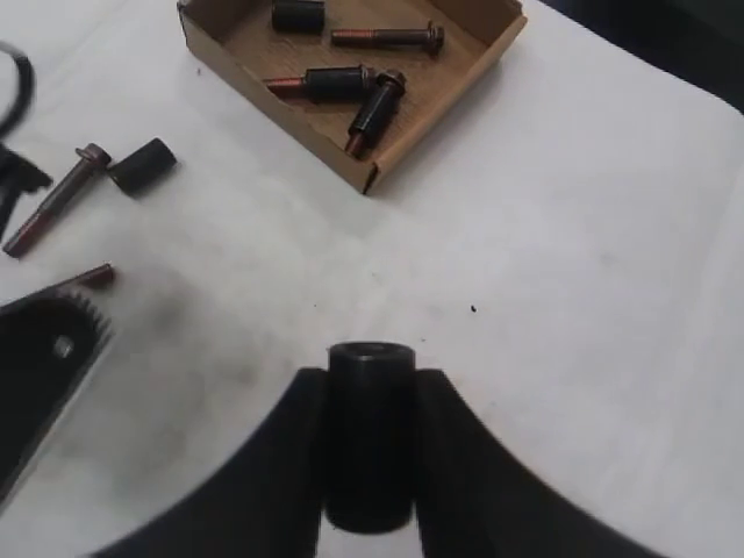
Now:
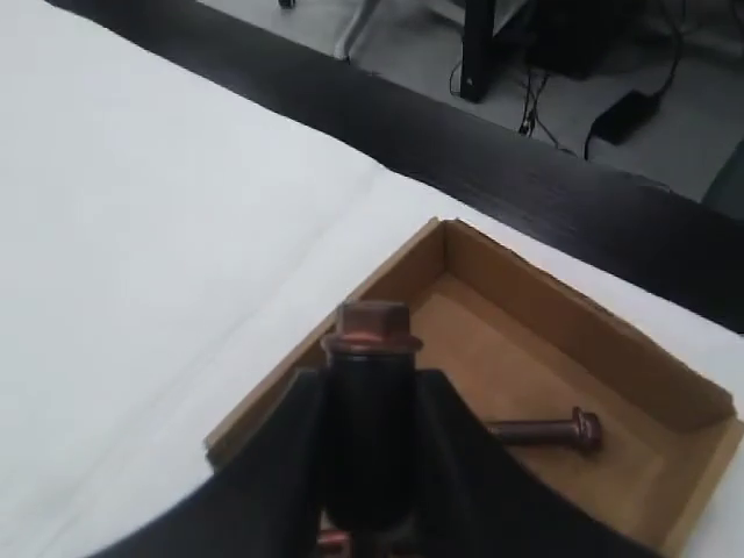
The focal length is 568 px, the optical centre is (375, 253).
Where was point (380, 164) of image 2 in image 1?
out of view
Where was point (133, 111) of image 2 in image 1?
out of view
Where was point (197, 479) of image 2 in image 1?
[163, 54]
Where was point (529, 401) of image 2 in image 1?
[399, 26]
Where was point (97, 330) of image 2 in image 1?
out of view
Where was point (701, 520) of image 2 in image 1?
[494, 94]
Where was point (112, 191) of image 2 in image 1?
out of view
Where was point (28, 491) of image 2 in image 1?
[26, 53]
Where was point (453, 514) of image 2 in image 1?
on the gripper
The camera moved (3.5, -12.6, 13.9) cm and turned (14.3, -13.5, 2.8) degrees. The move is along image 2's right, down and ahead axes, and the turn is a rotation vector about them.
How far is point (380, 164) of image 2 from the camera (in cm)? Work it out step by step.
Same point in image 1: out of view, so can't triangulate
Depth ≈ 35.9 cm
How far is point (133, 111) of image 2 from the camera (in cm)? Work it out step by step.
Same point in image 1: out of view, so can't triangulate
Depth ≈ 40.7 cm
